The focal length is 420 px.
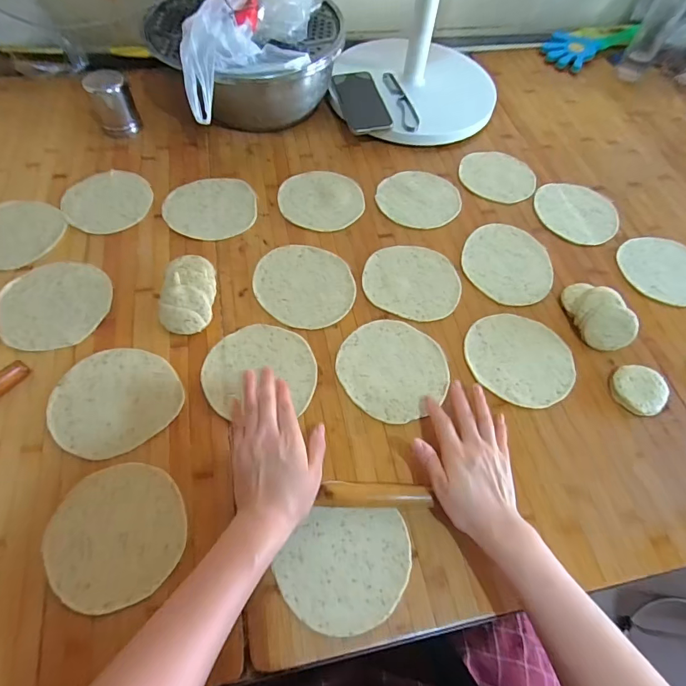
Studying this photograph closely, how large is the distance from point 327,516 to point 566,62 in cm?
103.2

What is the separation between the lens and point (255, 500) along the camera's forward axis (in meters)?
0.387

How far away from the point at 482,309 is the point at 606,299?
160 mm

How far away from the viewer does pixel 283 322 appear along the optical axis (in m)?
0.543

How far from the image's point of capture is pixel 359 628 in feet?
1.256

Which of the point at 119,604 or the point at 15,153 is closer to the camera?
the point at 119,604

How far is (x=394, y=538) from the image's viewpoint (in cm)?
42.3

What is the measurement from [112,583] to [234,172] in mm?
588

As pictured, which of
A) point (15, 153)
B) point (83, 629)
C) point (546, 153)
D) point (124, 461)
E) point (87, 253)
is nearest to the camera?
point (83, 629)

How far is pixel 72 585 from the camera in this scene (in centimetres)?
38.7

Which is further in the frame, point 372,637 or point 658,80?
point 658,80

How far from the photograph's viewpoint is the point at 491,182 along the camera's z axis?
0.701 m

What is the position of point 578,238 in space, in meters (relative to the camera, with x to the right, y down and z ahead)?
(0.368, -0.162, 0.649)

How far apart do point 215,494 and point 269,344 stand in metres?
0.185

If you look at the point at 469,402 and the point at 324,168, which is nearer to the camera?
the point at 469,402

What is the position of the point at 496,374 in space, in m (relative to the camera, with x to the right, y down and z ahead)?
(0.191, 0.040, 0.520)

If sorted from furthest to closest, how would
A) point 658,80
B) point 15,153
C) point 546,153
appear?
point 658,80, point 546,153, point 15,153

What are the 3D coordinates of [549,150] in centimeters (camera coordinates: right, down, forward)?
(38.1, -35.6, 76.9)

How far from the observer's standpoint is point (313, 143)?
73.0 centimetres

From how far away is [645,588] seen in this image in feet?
3.273

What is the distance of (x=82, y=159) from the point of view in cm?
67.9

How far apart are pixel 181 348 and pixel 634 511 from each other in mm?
551

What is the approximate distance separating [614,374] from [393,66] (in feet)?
2.179
